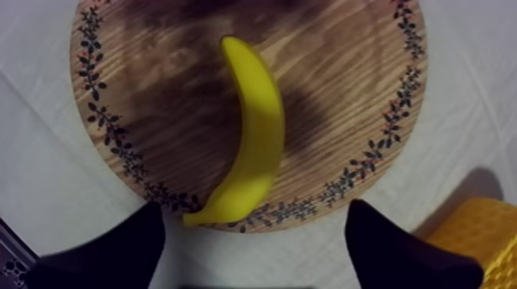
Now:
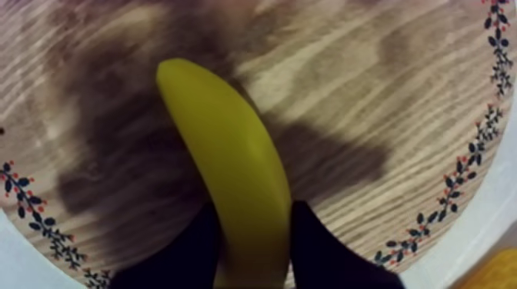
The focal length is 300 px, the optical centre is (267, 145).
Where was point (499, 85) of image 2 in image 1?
[413, 52]
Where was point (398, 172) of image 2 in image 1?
[348, 110]
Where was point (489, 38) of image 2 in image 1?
[399, 23]
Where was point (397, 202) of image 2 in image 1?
[351, 131]
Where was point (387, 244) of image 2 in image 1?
[350, 162]
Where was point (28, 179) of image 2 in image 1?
[118, 116]
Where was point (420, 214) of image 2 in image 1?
[370, 140]
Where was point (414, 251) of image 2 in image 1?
[373, 171]
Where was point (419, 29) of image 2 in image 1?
[348, 24]
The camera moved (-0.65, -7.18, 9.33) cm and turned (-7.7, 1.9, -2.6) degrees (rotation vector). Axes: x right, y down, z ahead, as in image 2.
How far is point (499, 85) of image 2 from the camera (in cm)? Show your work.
Match in image 1: (413, 52)
Lens distortion: too large to triangulate
Depth ~ 12.9 cm
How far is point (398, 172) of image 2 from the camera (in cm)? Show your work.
Match in image 1: (348, 110)
Lens distortion: too large to triangulate
Depth ~ 14.2 cm
